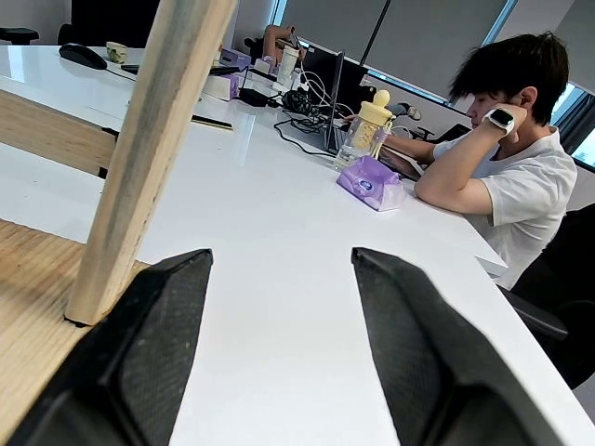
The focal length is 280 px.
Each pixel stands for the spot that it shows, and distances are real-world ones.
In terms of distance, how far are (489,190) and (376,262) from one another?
77.6cm

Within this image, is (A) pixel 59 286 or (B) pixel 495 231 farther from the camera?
(B) pixel 495 231

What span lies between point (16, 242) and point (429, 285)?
0.27 meters

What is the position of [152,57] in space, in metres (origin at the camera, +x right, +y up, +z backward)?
(-0.060, 0.078, -0.121)

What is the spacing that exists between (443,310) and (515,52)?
945 millimetres

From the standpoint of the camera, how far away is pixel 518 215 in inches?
27.27

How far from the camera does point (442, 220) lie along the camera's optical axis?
2.198ft

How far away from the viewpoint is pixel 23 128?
0.512 feet

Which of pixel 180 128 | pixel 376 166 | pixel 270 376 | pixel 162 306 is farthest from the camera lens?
pixel 376 166

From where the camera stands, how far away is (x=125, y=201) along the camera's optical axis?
0.15 m

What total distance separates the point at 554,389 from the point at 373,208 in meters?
0.37

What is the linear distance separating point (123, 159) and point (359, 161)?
20.17 inches

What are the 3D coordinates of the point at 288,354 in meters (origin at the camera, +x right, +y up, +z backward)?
(-0.004, -0.098, -0.239)

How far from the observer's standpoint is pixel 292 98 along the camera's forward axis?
3.075ft

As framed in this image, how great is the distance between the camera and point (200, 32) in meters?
0.12

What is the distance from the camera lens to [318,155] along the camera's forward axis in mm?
736

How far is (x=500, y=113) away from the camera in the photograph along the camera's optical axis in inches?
24.98

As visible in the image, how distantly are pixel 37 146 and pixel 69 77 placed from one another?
22.68 inches

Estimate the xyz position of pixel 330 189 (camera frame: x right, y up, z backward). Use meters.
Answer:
(0.076, 0.103, -0.582)

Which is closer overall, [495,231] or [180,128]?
[180,128]

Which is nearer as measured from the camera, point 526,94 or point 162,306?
point 162,306

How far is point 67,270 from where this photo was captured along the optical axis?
20.2 centimetres

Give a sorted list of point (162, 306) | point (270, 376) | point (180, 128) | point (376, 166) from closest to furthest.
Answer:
point (162, 306) < point (180, 128) < point (270, 376) < point (376, 166)
